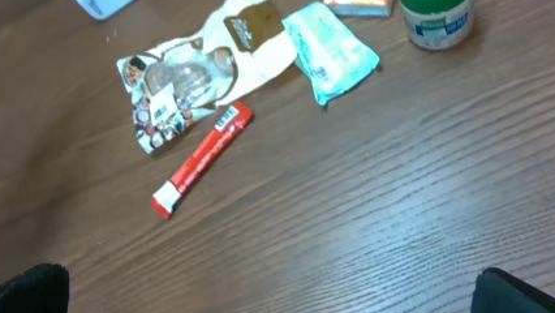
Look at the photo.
What's the as-the-crow-flies distance from the point at (18, 0) to the point at (298, 7)?
A: 17 cm
B: 33 cm
C: 62 cm
Answer:
C
What's the as-the-crow-flies distance from the point at (467, 217) to the point at (457, 247)?
A: 5 cm
B: 3 cm
C: 10 cm
Answer:
B
What's the as-the-crow-flies distance from the point at (220, 183) to the point at (21, 128)?
A: 41 cm
B: 18 cm
C: 27 cm
Answer:
A
the point at (387, 261) further from lens than the point at (298, 7)
A: No
B: Yes
Answer:
A
